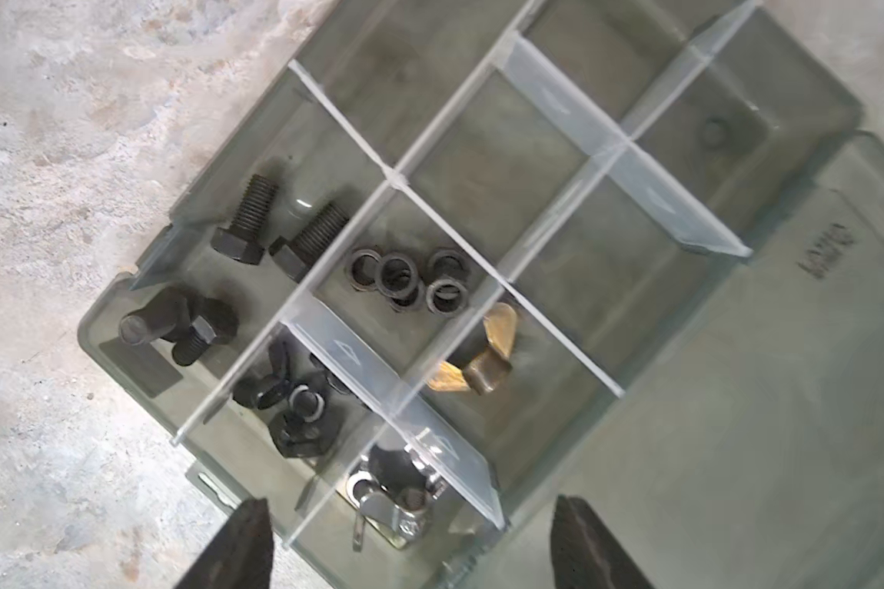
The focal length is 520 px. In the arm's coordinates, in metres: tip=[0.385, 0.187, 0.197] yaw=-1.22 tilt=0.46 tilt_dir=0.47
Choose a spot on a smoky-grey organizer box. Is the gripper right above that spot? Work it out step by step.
Smoky-grey organizer box: pixel (576, 1)
Going straight down, the gripper lands at: (424, 329)
Error right in the picture ≈ 0.076 m
Error up in the picture ≈ 0.158 m
Picture right, in the arm's axes = (cos(yaw), sin(yaw)) = (cos(-1.22), sin(-1.22)) = (0.344, -0.939)
Picture up, in the arm's axes = (-sin(yaw), cos(yaw)) = (0.939, 0.344)
Move = error right × picture right + error up × picture up = 0.076 × (0.344, -0.939) + 0.158 × (0.939, 0.344) = (0.175, -0.017) m
New position = tip + move = (0.385, 0.187) + (0.175, -0.017) = (0.560, 0.170) m
Distance to move = √(0.175² + (-0.017)²) = 0.176 m
Lined up (within 0.02 m)? 0.176 ≥ 0.02, so no
